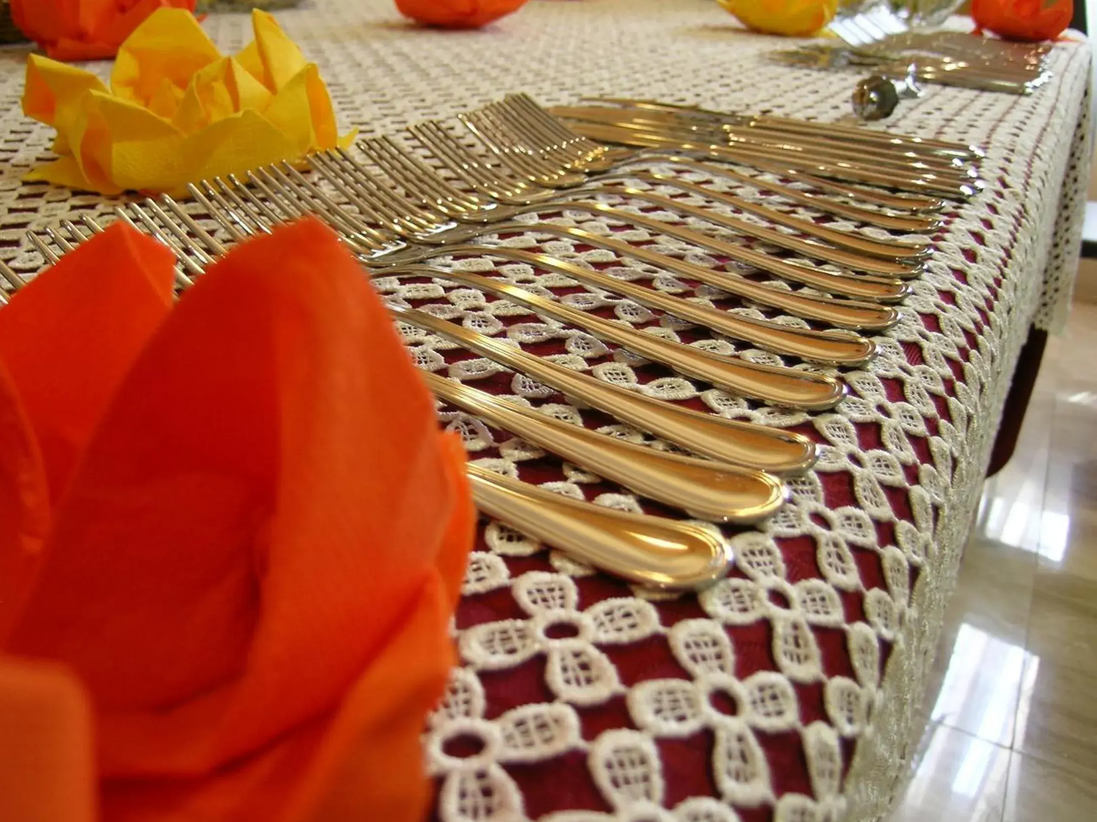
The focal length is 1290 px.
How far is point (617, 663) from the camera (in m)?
0.229
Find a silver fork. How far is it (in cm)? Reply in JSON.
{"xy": [494, 495], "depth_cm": 25.8}
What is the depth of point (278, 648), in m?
0.196
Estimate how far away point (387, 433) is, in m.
0.205
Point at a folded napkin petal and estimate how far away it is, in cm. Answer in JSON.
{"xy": [248, 513], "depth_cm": 21.5}
